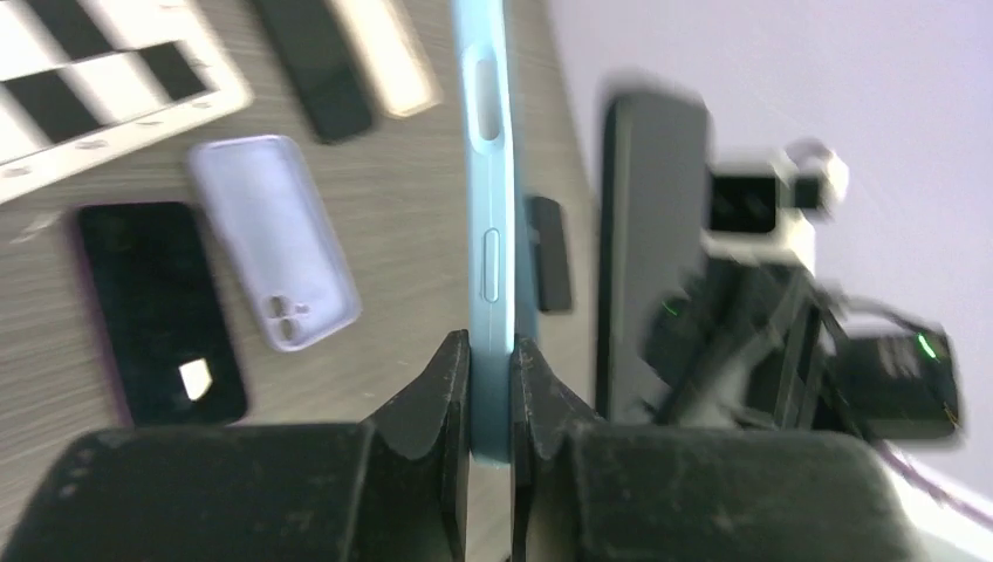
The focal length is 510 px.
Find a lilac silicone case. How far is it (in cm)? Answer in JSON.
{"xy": [264, 207], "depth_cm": 36.4}
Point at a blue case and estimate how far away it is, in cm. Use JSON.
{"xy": [494, 363], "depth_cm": 11.9}
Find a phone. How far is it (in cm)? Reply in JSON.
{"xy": [170, 357], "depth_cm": 29.7}
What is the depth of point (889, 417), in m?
0.270
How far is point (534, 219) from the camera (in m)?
0.633
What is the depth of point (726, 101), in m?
0.693
